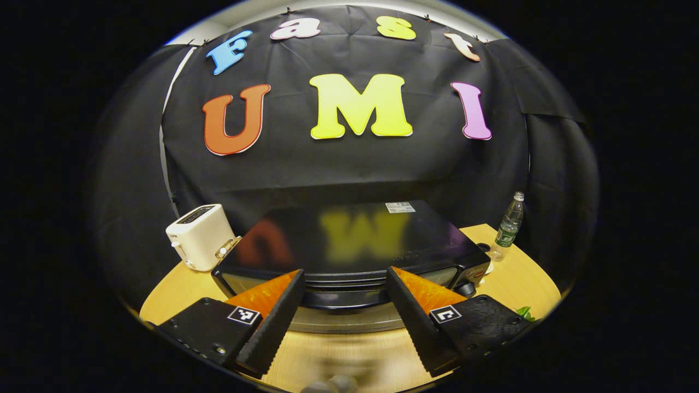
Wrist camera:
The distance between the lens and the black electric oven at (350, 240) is twenty centimetres.
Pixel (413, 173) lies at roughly fifty-five centimetres from the camera.
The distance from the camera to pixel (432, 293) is nine centimetres.
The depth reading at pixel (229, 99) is forty-four centimetres.
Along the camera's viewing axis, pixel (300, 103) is forty-nine centimetres out.
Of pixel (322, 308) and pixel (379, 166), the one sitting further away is pixel (379, 166).
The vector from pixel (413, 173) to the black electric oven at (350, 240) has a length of forty-three centimetres.
